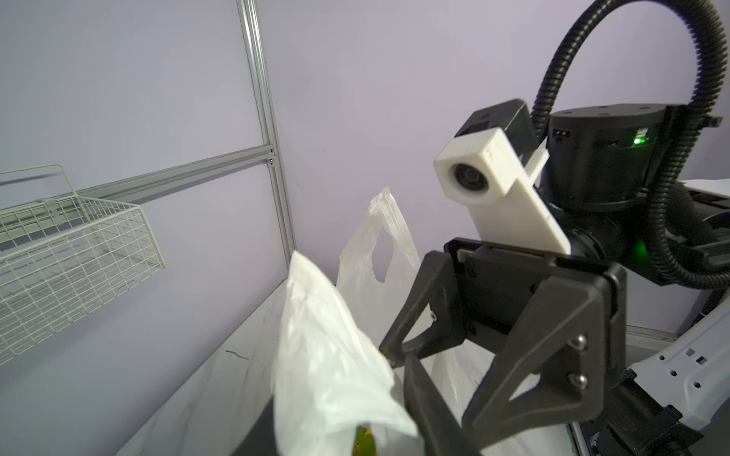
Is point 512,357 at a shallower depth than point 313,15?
yes
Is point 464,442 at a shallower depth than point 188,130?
yes
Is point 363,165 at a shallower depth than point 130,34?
no
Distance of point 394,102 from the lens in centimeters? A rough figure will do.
59
